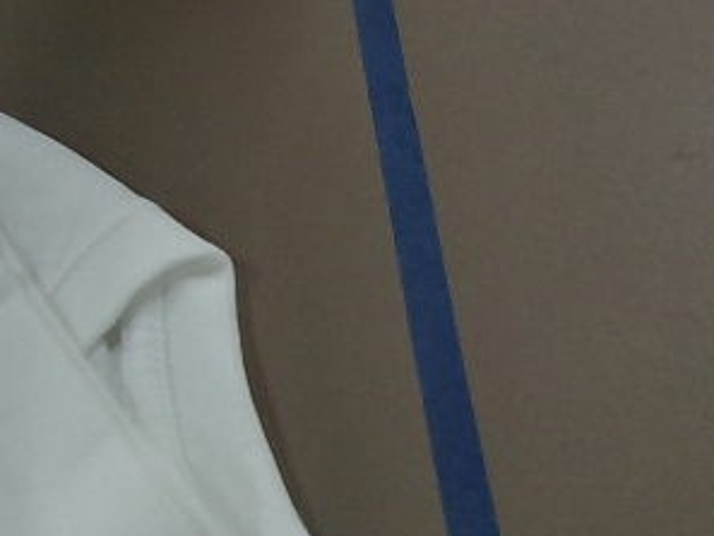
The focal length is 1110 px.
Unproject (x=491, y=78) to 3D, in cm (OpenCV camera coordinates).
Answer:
(3.2, -4.5, 26.7)

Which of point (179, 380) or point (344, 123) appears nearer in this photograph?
point (179, 380)

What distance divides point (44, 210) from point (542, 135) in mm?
122

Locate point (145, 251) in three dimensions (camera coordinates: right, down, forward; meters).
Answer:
(-0.049, -0.004, 0.267)

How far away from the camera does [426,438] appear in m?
0.223

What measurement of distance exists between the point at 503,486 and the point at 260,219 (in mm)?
89

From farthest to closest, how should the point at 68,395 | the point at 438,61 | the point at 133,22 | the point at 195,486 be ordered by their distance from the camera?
the point at 133,22, the point at 438,61, the point at 68,395, the point at 195,486

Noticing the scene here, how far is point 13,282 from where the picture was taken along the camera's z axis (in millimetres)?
272

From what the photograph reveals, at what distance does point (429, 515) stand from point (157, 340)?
0.077 meters

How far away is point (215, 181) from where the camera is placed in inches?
10.75

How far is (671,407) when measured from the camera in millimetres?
213

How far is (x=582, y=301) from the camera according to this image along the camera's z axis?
23.0 cm

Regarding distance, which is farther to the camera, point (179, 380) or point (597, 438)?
point (179, 380)

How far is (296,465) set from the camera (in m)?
0.228

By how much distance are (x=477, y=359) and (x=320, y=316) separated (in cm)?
3.7

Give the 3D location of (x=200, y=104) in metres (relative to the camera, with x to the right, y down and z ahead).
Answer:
(-0.039, -0.040, 0.287)

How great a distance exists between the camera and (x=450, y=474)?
0.716ft

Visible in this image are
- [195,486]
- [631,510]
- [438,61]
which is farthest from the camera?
[438,61]

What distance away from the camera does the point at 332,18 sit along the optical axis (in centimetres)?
29.0

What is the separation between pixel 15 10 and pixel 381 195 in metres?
0.130

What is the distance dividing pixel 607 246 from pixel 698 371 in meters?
0.035

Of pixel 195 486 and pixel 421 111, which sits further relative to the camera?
pixel 421 111

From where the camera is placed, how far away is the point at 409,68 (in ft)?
0.903
